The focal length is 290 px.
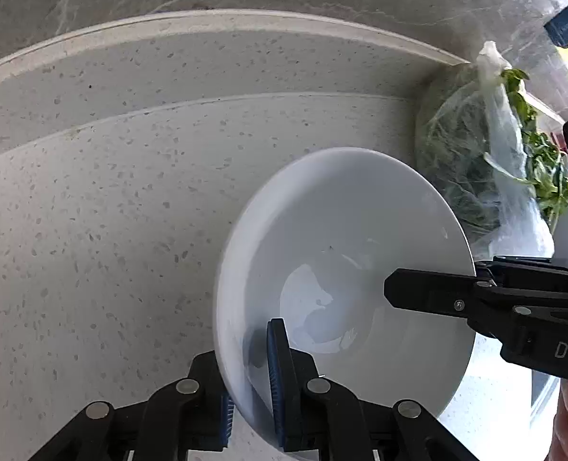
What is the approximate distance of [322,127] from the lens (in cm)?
18.6

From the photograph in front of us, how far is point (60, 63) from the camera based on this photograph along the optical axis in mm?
85

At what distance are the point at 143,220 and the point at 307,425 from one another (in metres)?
0.117

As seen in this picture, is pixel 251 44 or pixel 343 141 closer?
pixel 251 44

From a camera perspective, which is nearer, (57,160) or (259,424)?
(259,424)

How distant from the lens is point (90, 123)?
5.16 inches

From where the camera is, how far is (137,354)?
0.115 meters

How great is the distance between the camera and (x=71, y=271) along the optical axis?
0.370ft

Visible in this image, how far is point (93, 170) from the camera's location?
5.01 inches

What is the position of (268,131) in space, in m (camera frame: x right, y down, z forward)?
(-0.009, -0.060, 0.170)

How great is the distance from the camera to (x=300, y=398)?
0.228ft

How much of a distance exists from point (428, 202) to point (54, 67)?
0.186 m

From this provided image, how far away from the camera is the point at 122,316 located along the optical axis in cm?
11.7

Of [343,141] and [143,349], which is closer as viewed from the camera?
[143,349]

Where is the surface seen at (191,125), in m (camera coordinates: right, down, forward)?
(-0.051, -0.061, 0.153)

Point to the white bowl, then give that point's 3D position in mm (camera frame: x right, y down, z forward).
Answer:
(357, 245), at (35, 6, 136)

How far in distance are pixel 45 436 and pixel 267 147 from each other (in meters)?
0.203

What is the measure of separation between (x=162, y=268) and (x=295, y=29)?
14.1 cm
